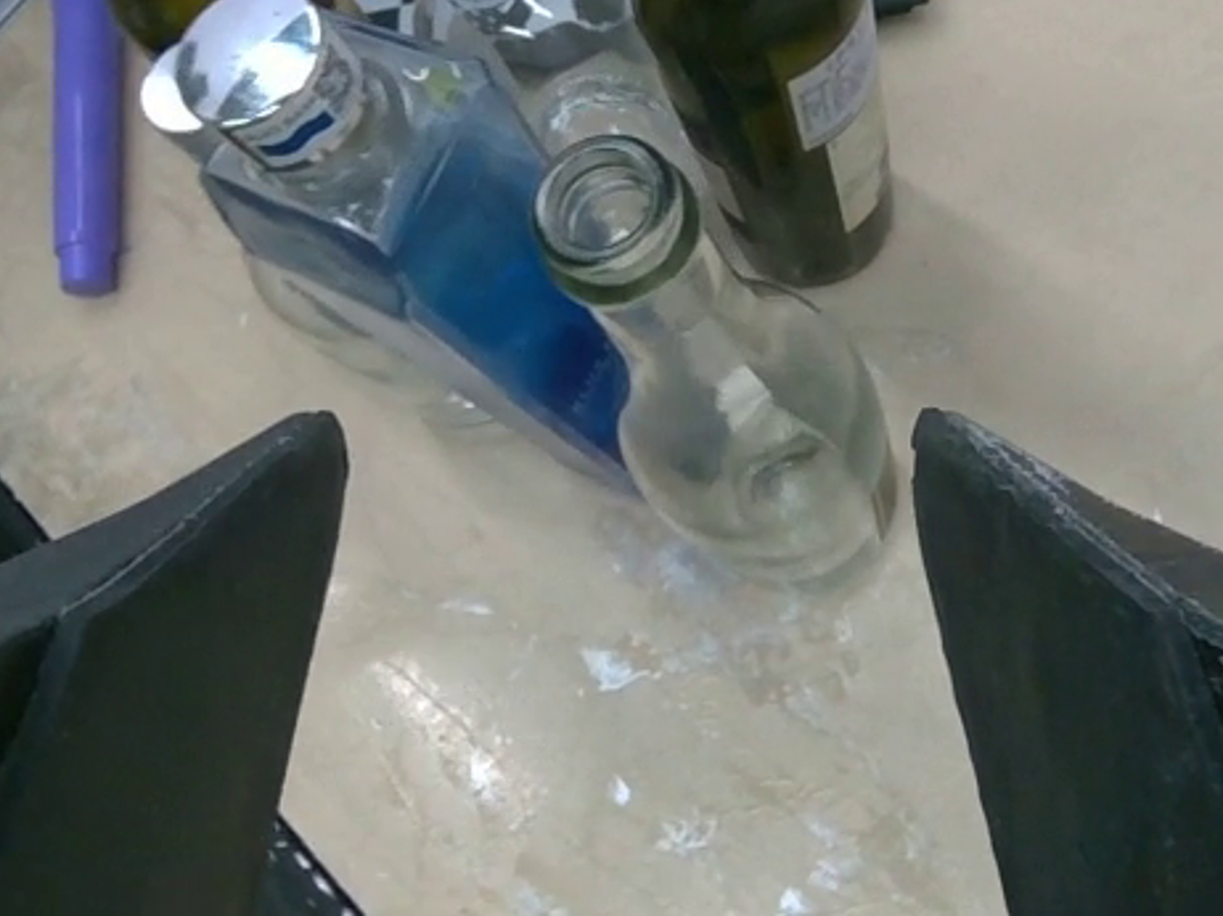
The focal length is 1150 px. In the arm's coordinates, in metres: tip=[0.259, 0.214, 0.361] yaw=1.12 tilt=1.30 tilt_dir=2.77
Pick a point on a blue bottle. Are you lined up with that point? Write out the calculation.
Blue bottle: pixel (374, 176)
Where the gripper would land if it went straight down: (858, 756)
Error right in the image: about -0.070 m
Error up in the image: about 0.094 m
Image right, in the arm's axes = (cos(yaw), sin(yaw)) = (cos(1.12), sin(1.12)) = (0.436, 0.900)
Image up, in the arm's axes = (-sin(yaw), cos(yaw)) = (-0.900, 0.436)
Move = error right * image right + error up * image up = -0.070 * (0.436, 0.900) + 0.094 * (-0.900, 0.436) = (-0.115, -0.022) m
Target = tip + move = (0.259, 0.214) + (-0.115, -0.022) = (0.144, 0.192) m
Length of the move = sqrt((-0.115)^2 + (-0.022)^2) = 0.117 m
Lined up (within 0.02 m)? 0.117 >= 0.02, so no
